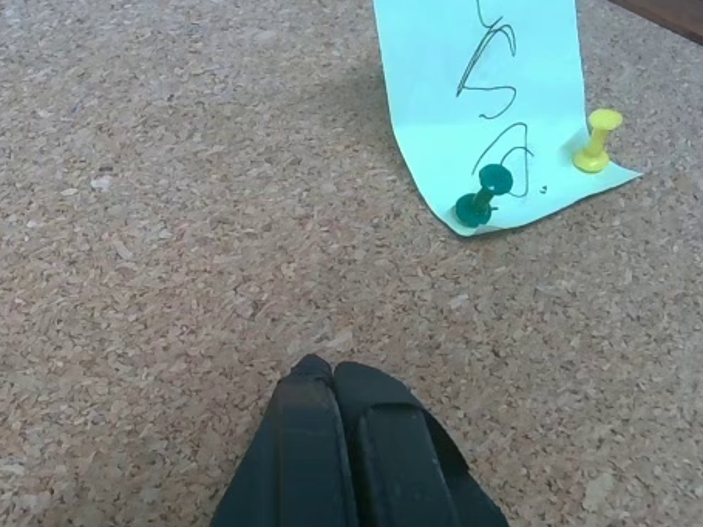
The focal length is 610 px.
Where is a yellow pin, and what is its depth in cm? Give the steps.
Position in the image: (594, 138)
Endpoints: (586, 173), (612, 108)
Size in pixels = sqrt((612 - 586)**2 + (173 - 108)**2) = 70 px
Physical size ~ 1.5 cm
Distance = focal length * physical size / size in pixels = 610 * 1.5 / 70 = 13.1 cm
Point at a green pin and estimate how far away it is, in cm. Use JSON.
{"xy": [482, 198], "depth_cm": 12.2}
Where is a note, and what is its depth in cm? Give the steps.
Position in the image: (479, 73)
Endpoints: (388, 109), (580, 49)
Size in pixels = sqrt((580 - 388)**2 + (109 - 49)**2) = 201 px
Physical size ~ 4.8 cm
Distance = focal length * physical size / size in pixels = 610 * 4.8 / 201 = 14.6 cm
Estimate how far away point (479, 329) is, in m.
0.11
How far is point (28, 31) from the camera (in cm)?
15.4
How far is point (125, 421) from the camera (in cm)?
10.0
